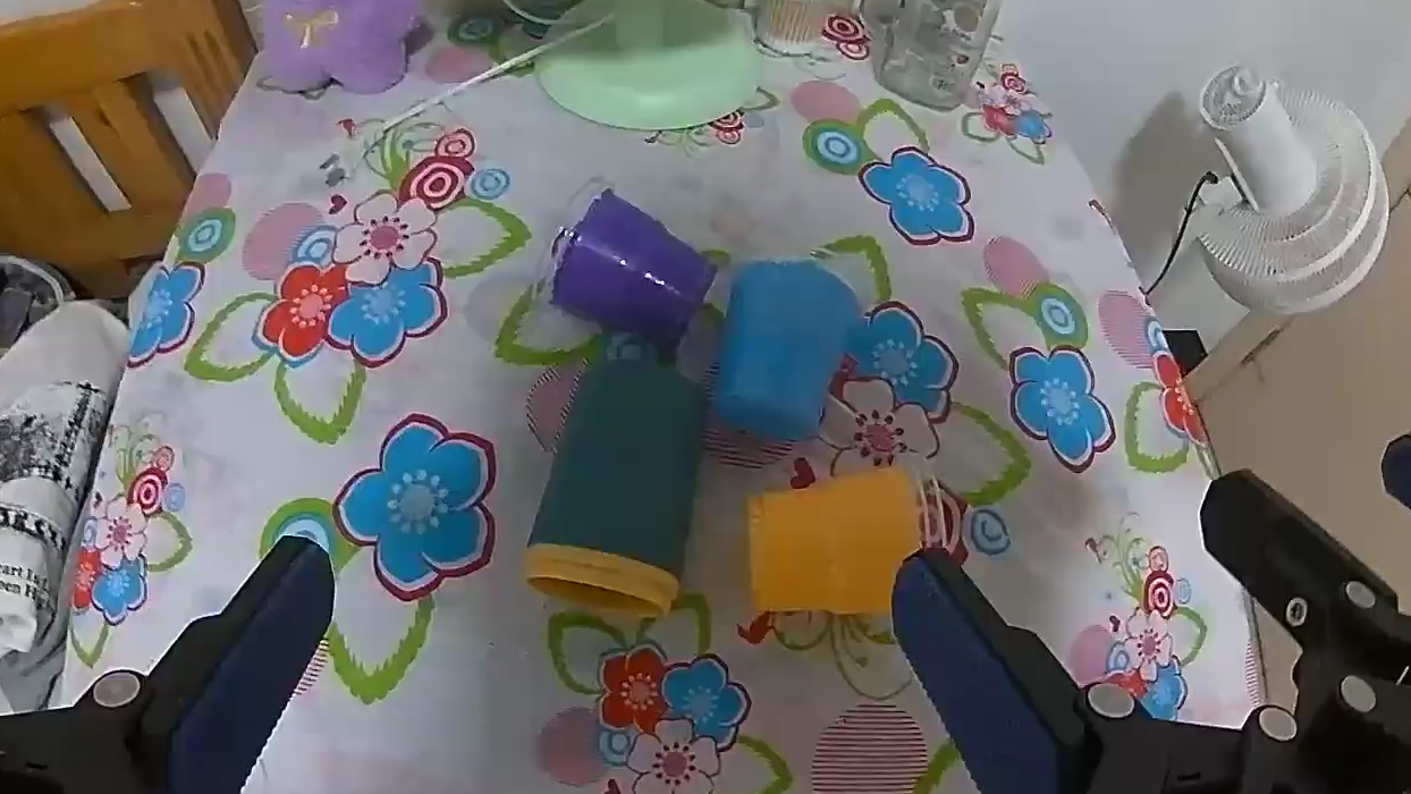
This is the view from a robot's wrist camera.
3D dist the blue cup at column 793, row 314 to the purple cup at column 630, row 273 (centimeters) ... 8.3
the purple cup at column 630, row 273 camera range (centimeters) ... 34.7
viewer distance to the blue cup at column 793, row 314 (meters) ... 0.327
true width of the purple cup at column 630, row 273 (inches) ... 3.0
